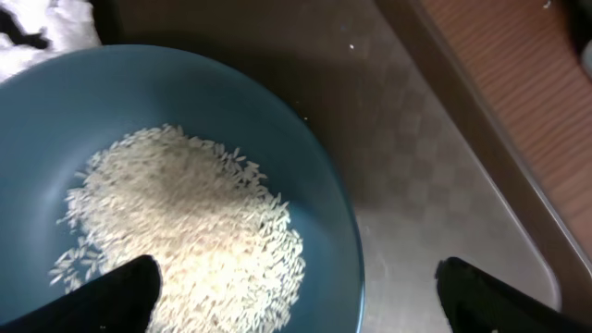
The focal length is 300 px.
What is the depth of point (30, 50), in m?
0.158
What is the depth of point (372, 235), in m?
0.173
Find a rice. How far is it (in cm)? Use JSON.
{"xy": [173, 203], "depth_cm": 17.0}
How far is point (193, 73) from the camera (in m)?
0.136
